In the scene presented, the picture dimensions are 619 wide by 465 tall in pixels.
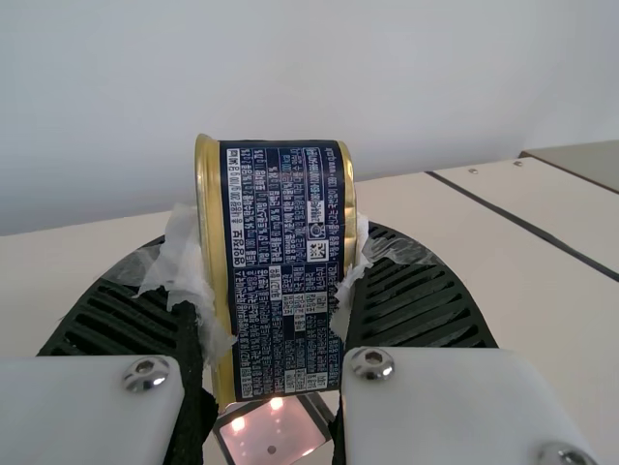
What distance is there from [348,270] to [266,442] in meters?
0.132

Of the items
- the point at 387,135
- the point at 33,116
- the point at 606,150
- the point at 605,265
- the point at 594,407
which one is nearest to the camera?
the point at 594,407

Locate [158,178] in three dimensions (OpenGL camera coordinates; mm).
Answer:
(-147, 46, -366)

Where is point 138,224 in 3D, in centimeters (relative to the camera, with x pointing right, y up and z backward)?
(-14.2, 0.2, -31.2)

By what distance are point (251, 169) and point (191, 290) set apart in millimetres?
36

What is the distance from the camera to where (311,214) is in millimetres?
107

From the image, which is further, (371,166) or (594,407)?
(371,166)

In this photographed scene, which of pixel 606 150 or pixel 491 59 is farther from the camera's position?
pixel 606 150

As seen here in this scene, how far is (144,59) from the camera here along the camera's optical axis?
1.020 ft

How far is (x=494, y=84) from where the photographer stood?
0.563 metres

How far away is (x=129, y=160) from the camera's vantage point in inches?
13.53

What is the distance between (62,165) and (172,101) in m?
0.108

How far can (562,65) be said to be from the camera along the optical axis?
0.623m

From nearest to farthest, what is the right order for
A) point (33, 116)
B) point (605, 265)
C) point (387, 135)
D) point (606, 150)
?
point (33, 116)
point (605, 265)
point (387, 135)
point (606, 150)

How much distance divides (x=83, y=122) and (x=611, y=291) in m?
0.510

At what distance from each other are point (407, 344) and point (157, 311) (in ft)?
0.191

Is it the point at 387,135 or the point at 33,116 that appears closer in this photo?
the point at 33,116

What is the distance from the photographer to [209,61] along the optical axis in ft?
1.113

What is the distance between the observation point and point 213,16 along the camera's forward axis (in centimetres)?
32.2

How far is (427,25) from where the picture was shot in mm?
441

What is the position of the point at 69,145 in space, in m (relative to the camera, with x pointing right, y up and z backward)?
(-0.201, 0.067, -0.312)

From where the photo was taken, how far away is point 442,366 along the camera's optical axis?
68mm

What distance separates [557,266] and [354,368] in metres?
0.405
